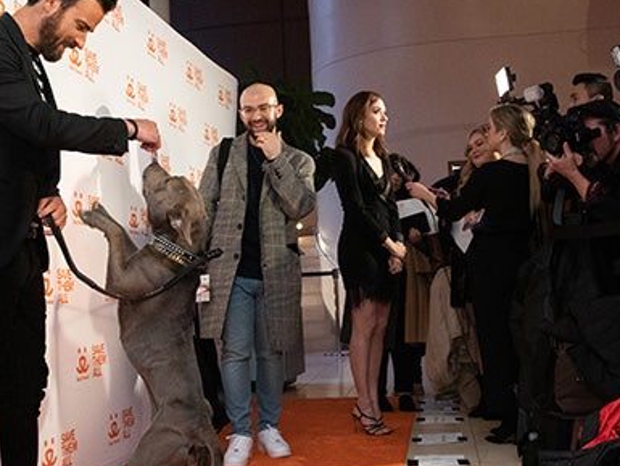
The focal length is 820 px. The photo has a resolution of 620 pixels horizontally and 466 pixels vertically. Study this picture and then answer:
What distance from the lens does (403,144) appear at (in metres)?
10.7

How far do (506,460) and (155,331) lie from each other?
5.92 feet

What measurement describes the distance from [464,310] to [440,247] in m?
0.44

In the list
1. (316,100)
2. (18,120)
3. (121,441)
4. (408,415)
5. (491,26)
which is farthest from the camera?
(491,26)

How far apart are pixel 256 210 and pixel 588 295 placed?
5.60 ft

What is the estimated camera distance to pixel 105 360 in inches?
147

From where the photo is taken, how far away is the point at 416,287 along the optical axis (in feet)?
16.7

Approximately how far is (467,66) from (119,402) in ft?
25.6

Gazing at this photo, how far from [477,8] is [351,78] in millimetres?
1855

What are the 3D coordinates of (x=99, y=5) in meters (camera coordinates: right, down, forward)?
(-0.65, -0.70, 2.60)

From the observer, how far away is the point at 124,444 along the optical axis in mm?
3900

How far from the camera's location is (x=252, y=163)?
4.00m

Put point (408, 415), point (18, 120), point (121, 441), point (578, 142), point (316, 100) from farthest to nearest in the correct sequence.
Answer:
point (316, 100), point (408, 415), point (121, 441), point (578, 142), point (18, 120)

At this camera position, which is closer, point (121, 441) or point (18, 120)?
point (18, 120)

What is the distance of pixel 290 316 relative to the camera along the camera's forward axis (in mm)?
3947

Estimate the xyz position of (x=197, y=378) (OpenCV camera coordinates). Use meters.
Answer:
(-0.36, 0.47, 2.63)

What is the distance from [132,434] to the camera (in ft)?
13.1

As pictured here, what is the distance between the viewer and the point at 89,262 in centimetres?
353

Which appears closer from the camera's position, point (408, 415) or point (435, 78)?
point (408, 415)

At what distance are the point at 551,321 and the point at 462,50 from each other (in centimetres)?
817

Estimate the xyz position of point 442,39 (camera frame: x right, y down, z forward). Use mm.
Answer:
(1701, -2478, 10604)

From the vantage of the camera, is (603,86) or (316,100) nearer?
(603,86)

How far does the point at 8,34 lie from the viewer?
96.5 inches
